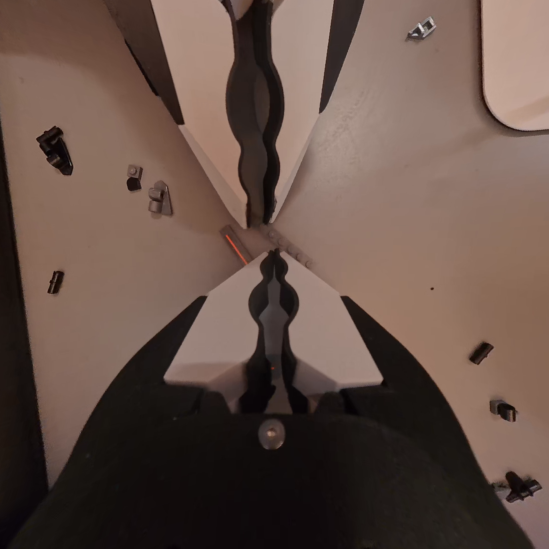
In this image, the depth of the surface at x=223, y=59 is roughly 3.4 inches.
The surface at x=35, y=91 lies at roughly 6.2 inches from the camera.
Depth comparison of the surface at x=310, y=283 and the surface at x=538, y=39: the farther is the surface at x=538, y=39.
